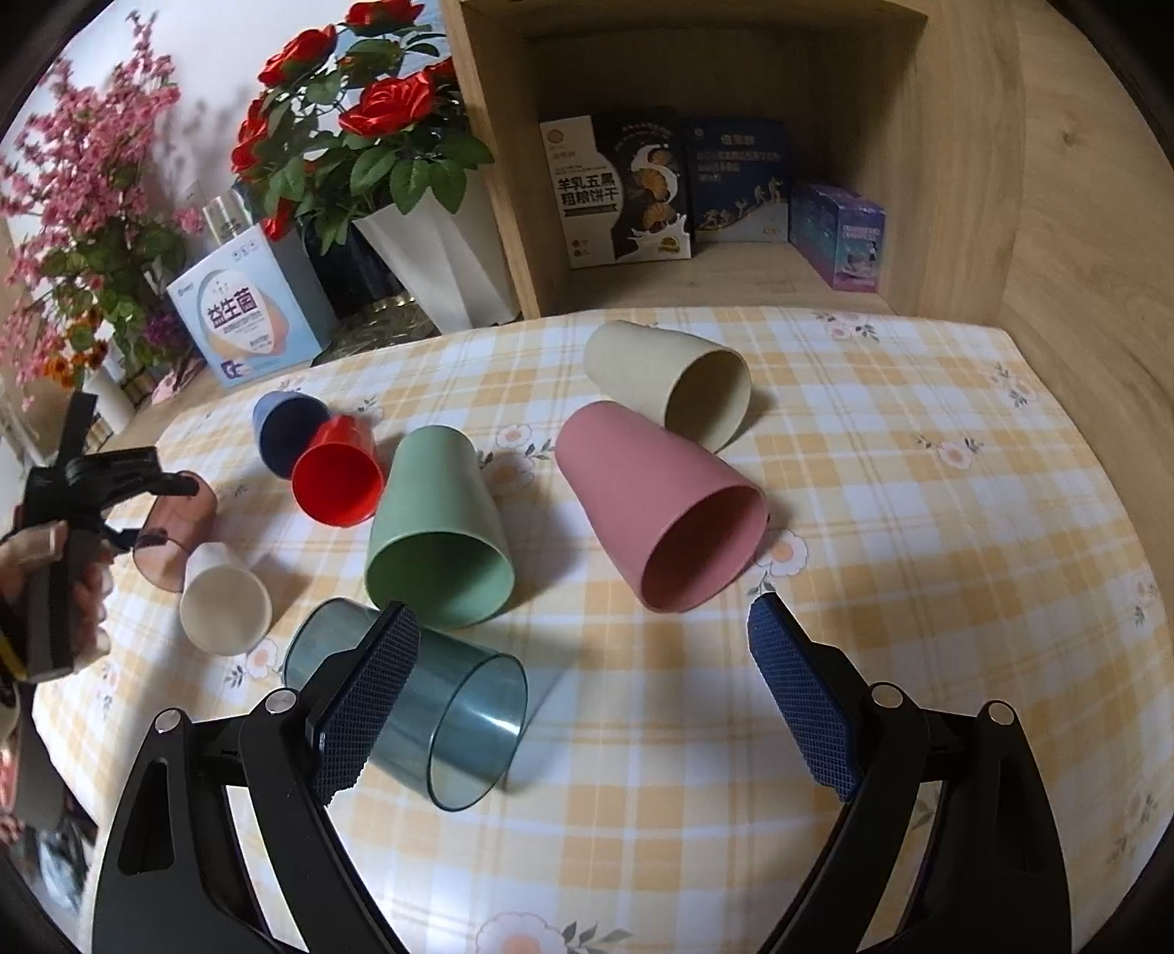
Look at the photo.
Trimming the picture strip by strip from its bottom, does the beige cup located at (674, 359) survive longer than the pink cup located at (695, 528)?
yes
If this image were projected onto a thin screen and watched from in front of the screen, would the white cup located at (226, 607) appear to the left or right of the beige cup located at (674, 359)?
left
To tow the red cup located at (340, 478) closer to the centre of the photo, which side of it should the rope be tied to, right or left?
right
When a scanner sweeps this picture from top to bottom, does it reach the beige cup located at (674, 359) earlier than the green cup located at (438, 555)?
yes
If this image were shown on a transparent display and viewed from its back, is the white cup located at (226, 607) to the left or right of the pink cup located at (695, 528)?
right
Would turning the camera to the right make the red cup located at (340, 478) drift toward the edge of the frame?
yes
